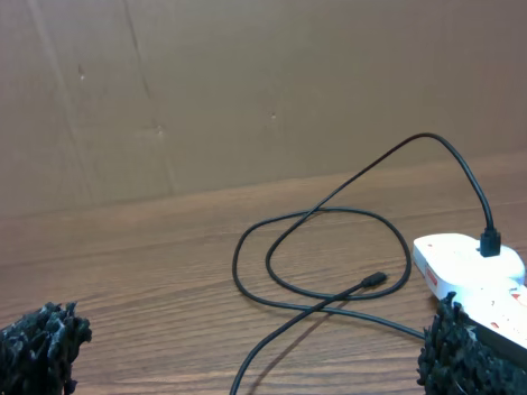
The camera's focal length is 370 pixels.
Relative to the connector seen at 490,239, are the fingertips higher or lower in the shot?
lower
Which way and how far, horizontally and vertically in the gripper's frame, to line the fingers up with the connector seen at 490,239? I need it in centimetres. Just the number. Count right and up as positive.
[18.3, -8.0]
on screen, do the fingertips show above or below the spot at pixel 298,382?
above
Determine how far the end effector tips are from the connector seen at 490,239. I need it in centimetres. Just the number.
26.2
